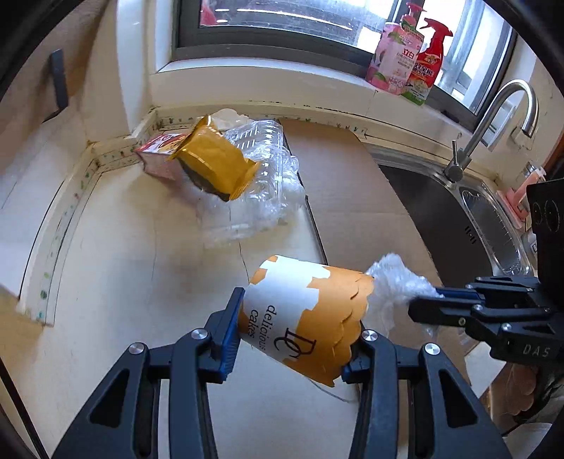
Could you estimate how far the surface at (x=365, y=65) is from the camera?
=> That's 39.3 centimeters.
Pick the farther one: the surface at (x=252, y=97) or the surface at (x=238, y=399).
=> The surface at (x=252, y=97) is further away.
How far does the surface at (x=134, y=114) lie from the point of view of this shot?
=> The depth is 24.3 centimeters.
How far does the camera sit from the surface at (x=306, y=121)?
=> About 38.9 centimeters.
